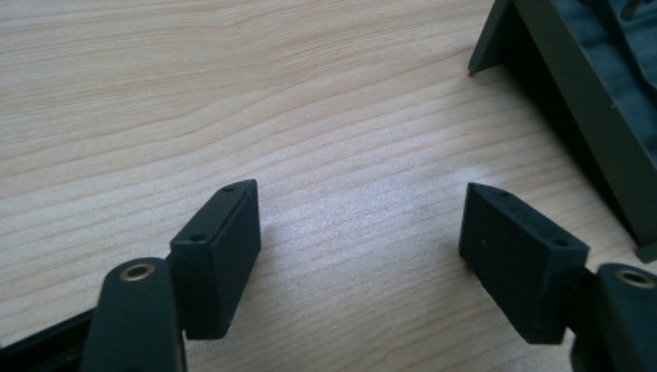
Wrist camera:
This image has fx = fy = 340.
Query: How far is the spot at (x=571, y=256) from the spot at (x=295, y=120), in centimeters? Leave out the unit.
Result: 9.9
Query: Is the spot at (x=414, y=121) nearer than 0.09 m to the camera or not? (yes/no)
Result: No
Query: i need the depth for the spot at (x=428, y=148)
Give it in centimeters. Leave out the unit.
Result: 12.6
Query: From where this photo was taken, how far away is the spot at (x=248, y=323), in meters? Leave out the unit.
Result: 0.096
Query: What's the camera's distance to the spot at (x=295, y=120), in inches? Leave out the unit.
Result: 5.2
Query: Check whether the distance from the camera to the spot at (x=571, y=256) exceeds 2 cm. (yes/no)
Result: Yes
